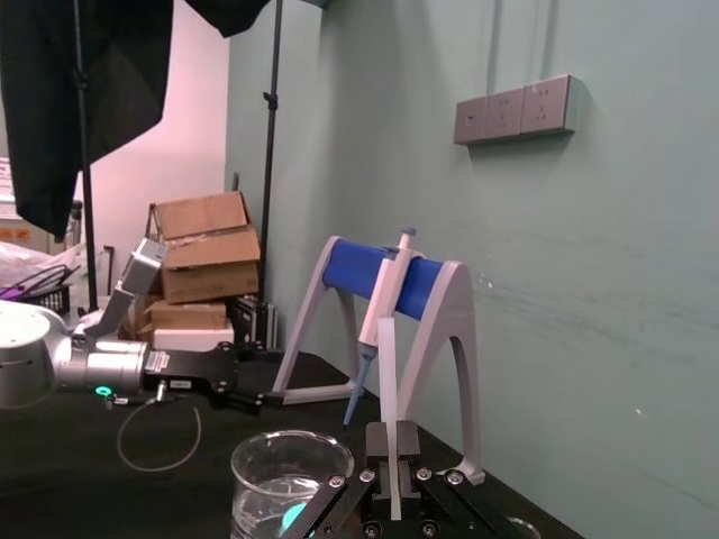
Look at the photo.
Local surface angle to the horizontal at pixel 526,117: 89 deg
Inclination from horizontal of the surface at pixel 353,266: 74 deg
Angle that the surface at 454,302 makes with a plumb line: 0 deg
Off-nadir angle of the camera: 83 deg
